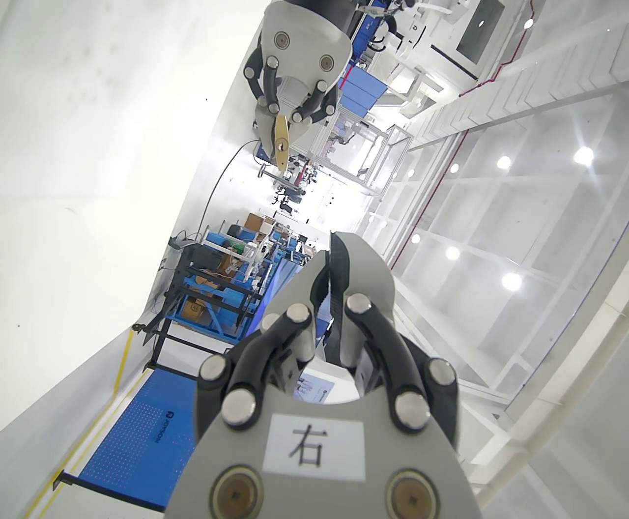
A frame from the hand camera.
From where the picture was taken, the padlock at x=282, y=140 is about 8.3 in away.
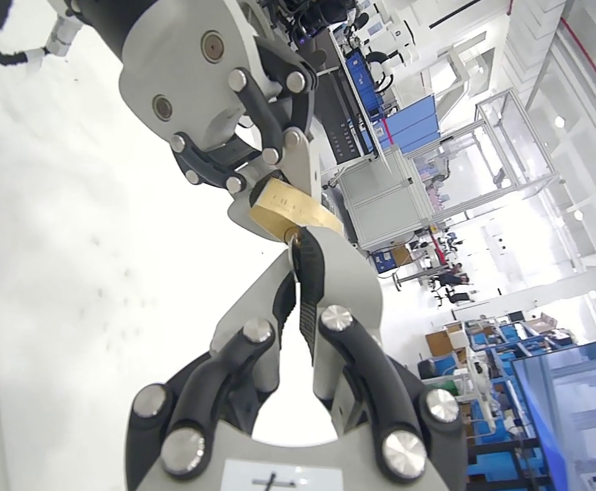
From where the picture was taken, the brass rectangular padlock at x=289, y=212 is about 5.5 in away.
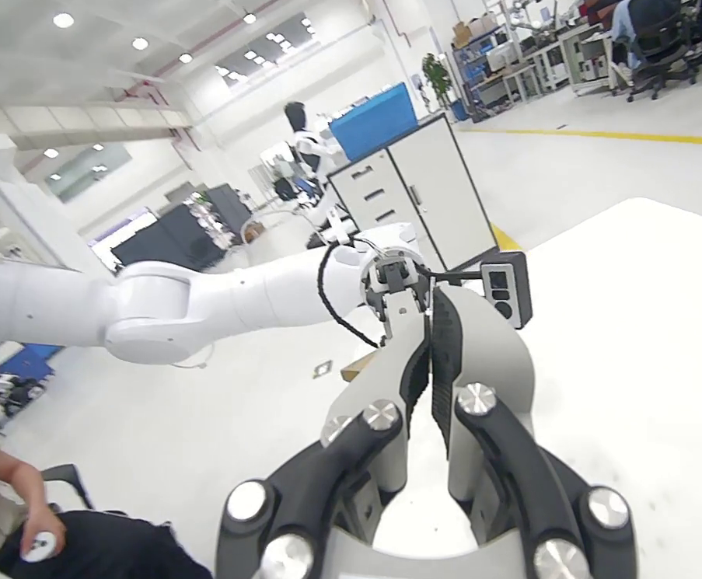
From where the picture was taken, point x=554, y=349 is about 16.7 in away.
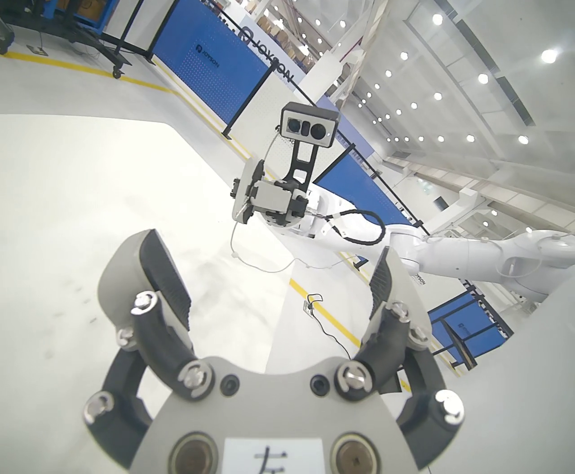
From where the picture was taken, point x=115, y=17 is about 81.2 in away.
